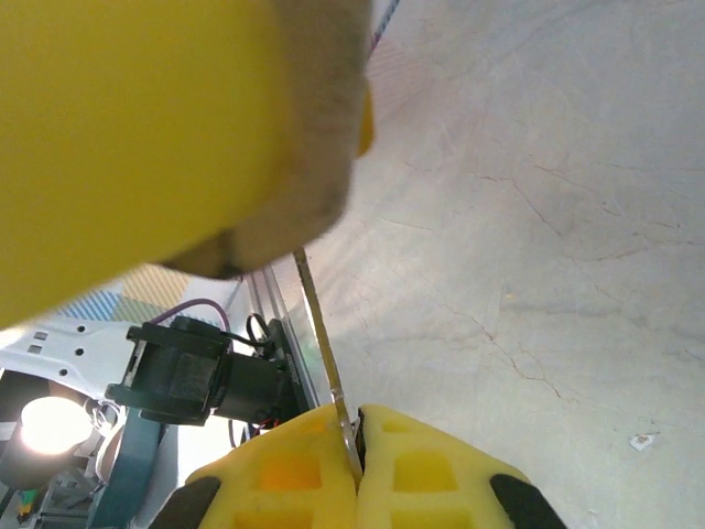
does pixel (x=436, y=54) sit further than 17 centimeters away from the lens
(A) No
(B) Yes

B

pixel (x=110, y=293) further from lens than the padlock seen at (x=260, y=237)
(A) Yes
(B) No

A

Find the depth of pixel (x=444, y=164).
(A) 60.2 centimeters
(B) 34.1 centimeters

B

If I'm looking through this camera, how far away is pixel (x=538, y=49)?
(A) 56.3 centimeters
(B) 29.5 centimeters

B

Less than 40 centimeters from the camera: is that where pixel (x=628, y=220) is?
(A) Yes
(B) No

A

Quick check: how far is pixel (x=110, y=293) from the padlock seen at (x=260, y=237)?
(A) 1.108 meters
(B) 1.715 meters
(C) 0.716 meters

C

